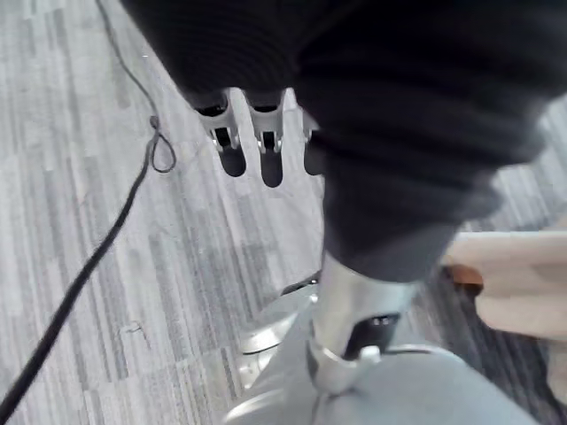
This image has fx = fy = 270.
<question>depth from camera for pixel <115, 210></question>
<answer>0.622 m</answer>
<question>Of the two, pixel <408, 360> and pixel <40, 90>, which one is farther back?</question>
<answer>pixel <40, 90></answer>
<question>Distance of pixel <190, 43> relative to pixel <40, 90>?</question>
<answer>0.890 m</answer>
